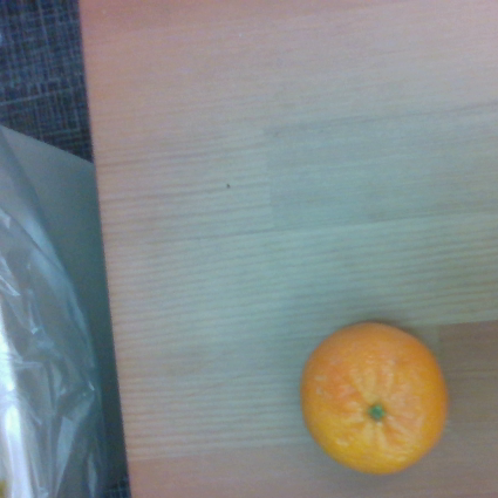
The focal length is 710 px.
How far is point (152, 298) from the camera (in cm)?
28.4
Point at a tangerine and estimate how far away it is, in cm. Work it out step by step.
Position in the image: (373, 389)
Edges: (374, 322), (374, 472)
Span in pixels = 472 − 322 = 150 px
Physical span ≈ 5.2 cm
Depth = focal length × physical span / span in pixels = 710 × 5.2 / 150 = 24.6 cm
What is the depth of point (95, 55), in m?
0.287
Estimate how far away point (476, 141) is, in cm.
28.0
